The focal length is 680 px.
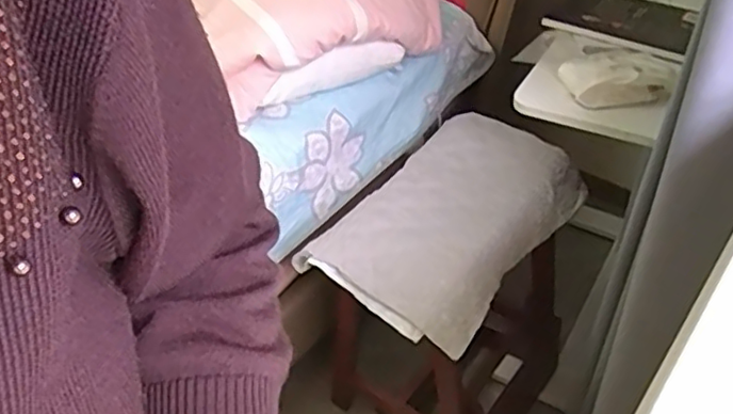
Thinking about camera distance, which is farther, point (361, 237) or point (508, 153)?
point (508, 153)

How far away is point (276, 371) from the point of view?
1.002 feet

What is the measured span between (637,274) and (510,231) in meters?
0.191

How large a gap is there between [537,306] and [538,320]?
3.1 centimetres

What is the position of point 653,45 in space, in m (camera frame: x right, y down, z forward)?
(0.449, -0.252, 1.056)

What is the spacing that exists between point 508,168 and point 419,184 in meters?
0.159

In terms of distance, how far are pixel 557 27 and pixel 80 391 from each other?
3.504 ft

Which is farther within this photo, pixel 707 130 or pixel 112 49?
pixel 707 130

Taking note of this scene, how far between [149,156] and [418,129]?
1.173 m

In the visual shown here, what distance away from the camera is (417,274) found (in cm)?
96.0

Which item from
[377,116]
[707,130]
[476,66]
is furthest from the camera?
[476,66]

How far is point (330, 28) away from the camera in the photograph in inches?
43.91

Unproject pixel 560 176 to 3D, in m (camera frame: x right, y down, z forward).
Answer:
(0.331, -0.052, 1.149)

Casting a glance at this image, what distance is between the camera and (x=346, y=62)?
4.014 feet

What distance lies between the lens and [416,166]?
3.719 feet

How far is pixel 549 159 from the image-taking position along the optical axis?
45.90 inches

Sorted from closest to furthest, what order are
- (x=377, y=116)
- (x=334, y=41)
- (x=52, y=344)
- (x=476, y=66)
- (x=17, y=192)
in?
(x=17, y=192), (x=52, y=344), (x=334, y=41), (x=377, y=116), (x=476, y=66)

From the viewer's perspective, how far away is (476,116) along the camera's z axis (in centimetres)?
122.0

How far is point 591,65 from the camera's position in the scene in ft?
3.199

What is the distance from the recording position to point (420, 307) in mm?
937

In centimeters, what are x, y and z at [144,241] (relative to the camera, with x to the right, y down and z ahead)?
(-7.8, 1.2, 23.8)

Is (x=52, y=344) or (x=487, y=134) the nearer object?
(x=52, y=344)

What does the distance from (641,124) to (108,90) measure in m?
0.888
